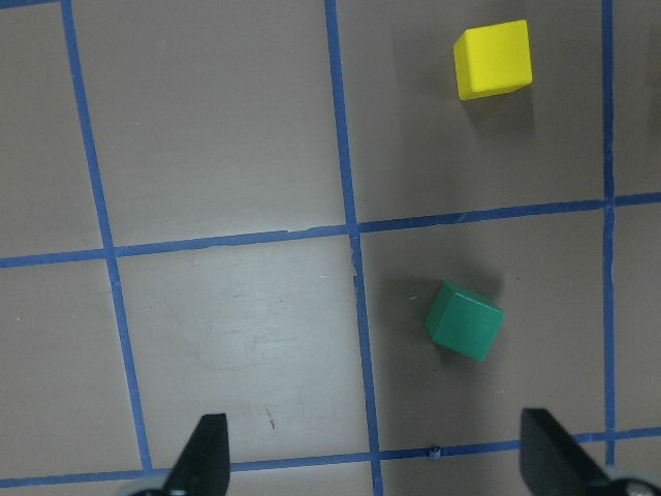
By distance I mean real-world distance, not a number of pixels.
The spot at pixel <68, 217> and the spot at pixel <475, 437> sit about 46.1 cm from each other.
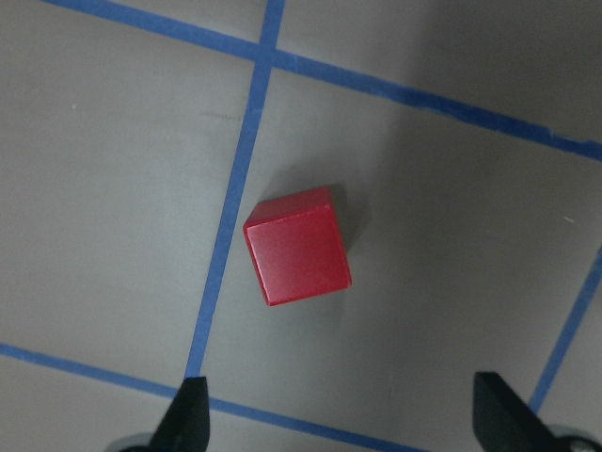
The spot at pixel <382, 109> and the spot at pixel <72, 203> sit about 20.1 cm from each other.
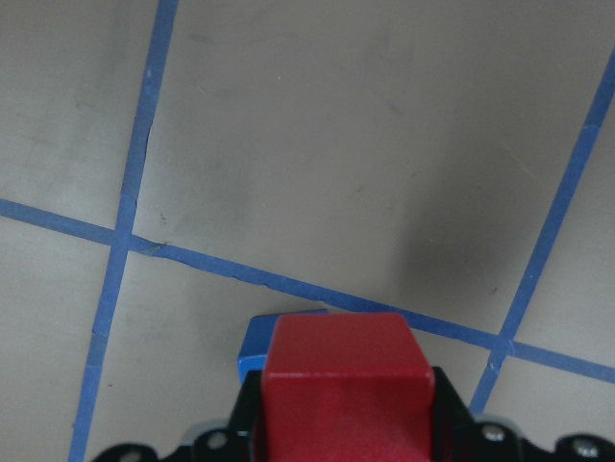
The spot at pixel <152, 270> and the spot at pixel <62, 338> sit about 7.2 cm from each other.
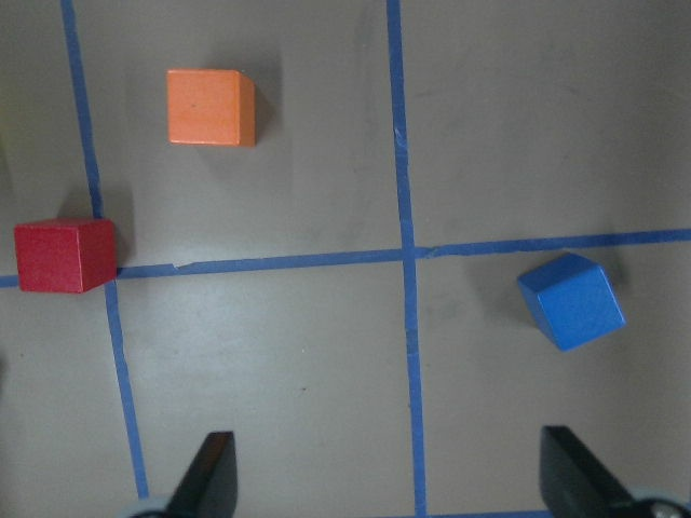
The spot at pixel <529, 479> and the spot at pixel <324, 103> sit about 35.9 cm from each other.
